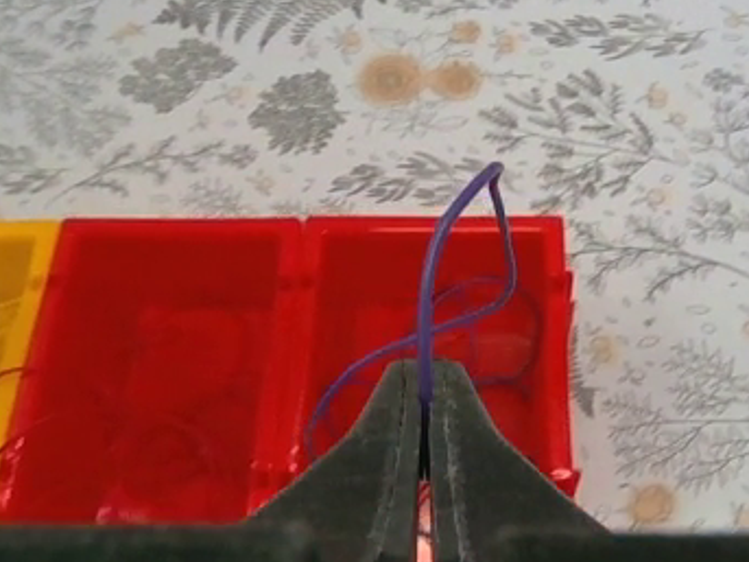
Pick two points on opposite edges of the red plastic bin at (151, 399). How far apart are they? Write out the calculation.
True size ≈ 11.8 cm
Opposite edges: (27, 370), (287, 370)
Apparent size = 287 − 27 = 260 px
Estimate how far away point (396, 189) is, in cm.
49.5
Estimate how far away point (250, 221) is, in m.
0.402
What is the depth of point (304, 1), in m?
0.565
